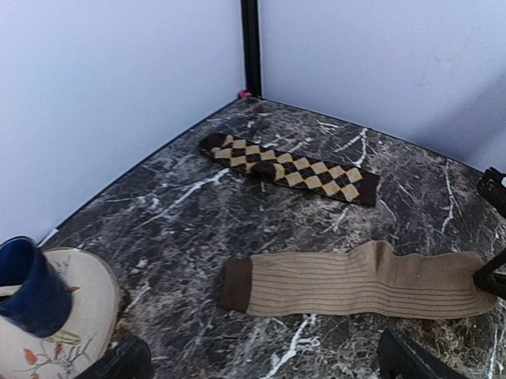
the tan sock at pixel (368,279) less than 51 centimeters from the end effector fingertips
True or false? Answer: true
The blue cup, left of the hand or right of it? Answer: left
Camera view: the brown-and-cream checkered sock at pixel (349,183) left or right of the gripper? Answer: right
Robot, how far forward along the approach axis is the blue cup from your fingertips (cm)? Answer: 9.3
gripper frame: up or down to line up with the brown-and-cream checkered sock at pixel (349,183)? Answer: down
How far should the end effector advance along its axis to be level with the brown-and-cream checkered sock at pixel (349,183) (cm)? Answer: 31.6
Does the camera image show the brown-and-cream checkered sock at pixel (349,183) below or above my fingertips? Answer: above
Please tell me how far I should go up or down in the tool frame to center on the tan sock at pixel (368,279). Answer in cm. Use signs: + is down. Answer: 11.1
